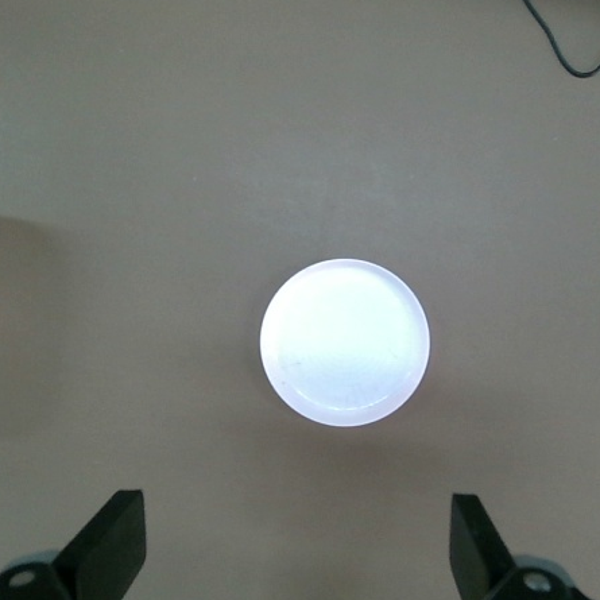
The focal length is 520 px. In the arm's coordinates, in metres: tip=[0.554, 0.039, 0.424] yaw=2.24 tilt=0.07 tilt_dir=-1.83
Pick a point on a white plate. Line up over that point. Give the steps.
White plate: pixel (343, 328)
Spot straight below the gripper: (340, 347)
Error right in the picture ≈ 0.003 m
Error up in the picture ≈ 0.022 m
Picture right, in the arm's axes = (cos(yaw), sin(yaw)) = (cos(2.24), sin(2.24)) = (-0.620, 0.784)
Picture up, in the arm's axes = (-sin(yaw), cos(yaw)) = (-0.784, -0.620)
Move = error right * picture right + error up * picture up = 0.003 * (-0.620, 0.784) + 0.022 * (-0.784, -0.620) = (-0.019, -0.011) m
Target = tip + move = (0.554, 0.039) + (-0.019, -0.011) = (0.535, 0.028) m
Length of the move = sqrt((-0.019)^2 + (-0.011)^2) = 0.022 m
Already lined up (within 0.02 m)? 0.022 >= 0.02, so no
